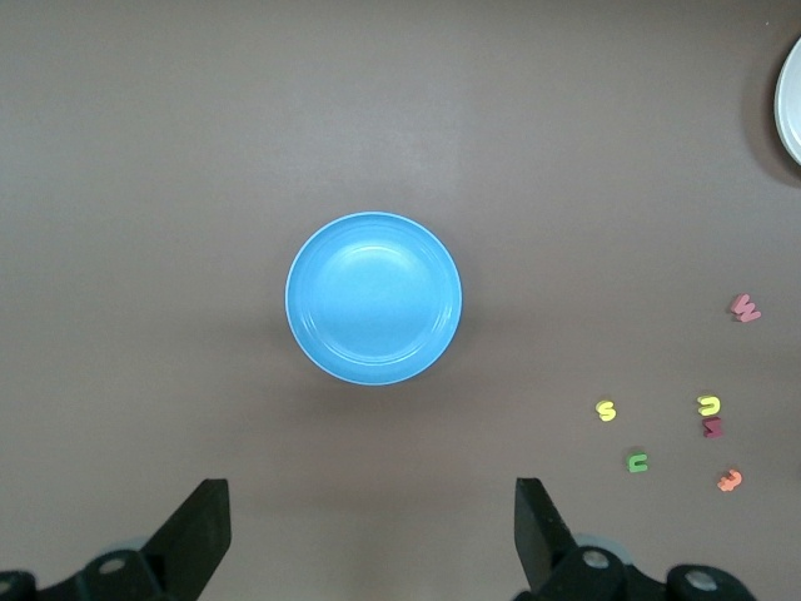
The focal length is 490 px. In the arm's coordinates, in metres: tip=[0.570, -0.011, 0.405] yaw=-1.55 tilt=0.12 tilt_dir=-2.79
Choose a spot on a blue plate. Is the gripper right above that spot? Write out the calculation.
Blue plate: pixel (373, 298)
Going straight down, the gripper lands at: (382, 290)
Offset right in the image ≈ -0.010 m
Offset up in the image ≈ -0.009 m
Image right, in the arm's axes = (cos(yaw), sin(yaw)) = (cos(-1.55), sin(-1.55)) = (0.021, -1.000)
Image up, in the arm's axes = (-sin(yaw), cos(yaw)) = (1.000, 0.021)
Move = offset right · image right + offset up · image up = -0.010 · (0.021, -1.000) + (-0.009) · (1.000, 0.021) = (-0.009, 0.010) m
Goal = tip + move = (0.570, -0.011) + (-0.009, 0.010) = (0.561, -0.001) m
Length of the move = √((-0.009)² + 0.010²) = 0.013 m
Lined up (within 0.02 m)? 0.013 < 0.02, so yes
